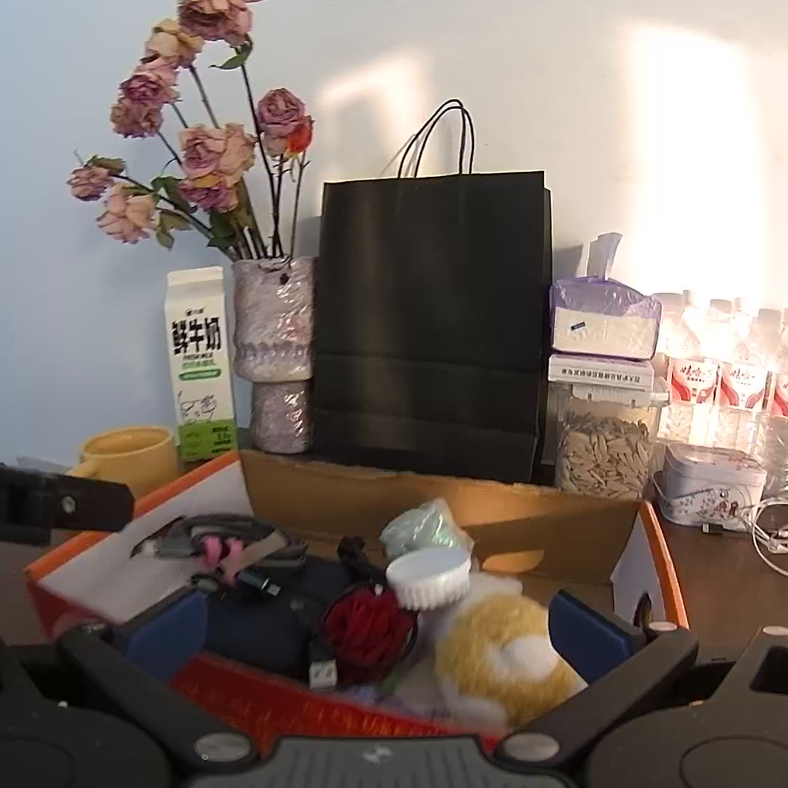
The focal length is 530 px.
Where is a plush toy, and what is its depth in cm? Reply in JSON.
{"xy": [501, 675], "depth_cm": 19.2}
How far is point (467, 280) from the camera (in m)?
0.499
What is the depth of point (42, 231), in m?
0.884
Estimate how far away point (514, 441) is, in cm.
52.2
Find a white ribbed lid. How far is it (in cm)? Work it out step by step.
Pixel: (426, 578)
Endpoints: (393, 588), (471, 567)
Apparent size = √((471 − 393)² + (588 − 567)²) = 81 px
Actual size ≈ 3.8 cm
Distance from the camera = focal length × actual size / apparent size = 530 × 3.8 / 81 = 24.9 cm
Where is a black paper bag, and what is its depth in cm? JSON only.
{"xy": [431, 272], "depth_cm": 51.5}
